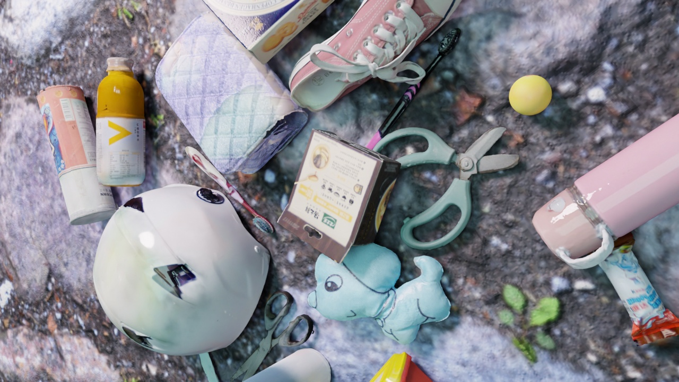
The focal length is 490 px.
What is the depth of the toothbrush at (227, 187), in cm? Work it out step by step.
Edge pixels: (186, 146), (271, 233)
Real size across the view ≈ 17.0 cm
Size in the image = √((271 - 186)² + (233 - 146)²) = 122 px
Distance = focal length · real size / size in the image = 490 · 17.0 / 122 = 68.3 cm
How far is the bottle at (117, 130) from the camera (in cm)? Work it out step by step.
Edge pixels: (120, 57), (120, 186)
Real size across the view ≈ 19.4 cm
Size in the image = 186 - 57 = 129 px
Distance = focal length · real size / size in the image = 490 · 19.4 / 129 = 73.7 cm
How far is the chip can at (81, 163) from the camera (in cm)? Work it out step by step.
Edge pixels: (58, 85), (95, 222)
Real size across the view ≈ 22.6 cm
Size in the image = √((95 - 58)² + (222 - 85)²) = 142 px
Distance = focal length · real size / size in the image = 490 · 22.6 / 142 = 78.0 cm
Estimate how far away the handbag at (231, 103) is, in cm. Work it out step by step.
Edge pixels: (174, 41), (275, 154)
Real size across the view ≈ 19.8 cm
Size in the image = √((275 - 174)² + (154 - 41)²) = 152 px
Distance = focal length · real size / size in the image = 490 · 19.8 / 152 = 63.8 cm
